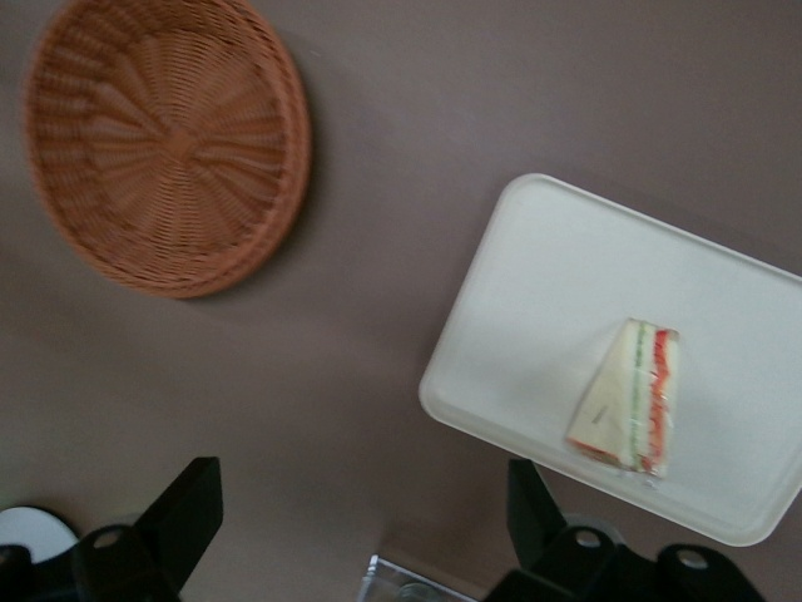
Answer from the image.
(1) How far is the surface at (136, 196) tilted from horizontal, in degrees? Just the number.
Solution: 2
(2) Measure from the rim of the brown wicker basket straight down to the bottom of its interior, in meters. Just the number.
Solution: 0.047
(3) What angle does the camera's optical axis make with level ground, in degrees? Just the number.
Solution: 77
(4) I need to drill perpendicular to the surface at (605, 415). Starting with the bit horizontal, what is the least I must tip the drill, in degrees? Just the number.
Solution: 6
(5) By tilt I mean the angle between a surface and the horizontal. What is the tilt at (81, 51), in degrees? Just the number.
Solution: 52
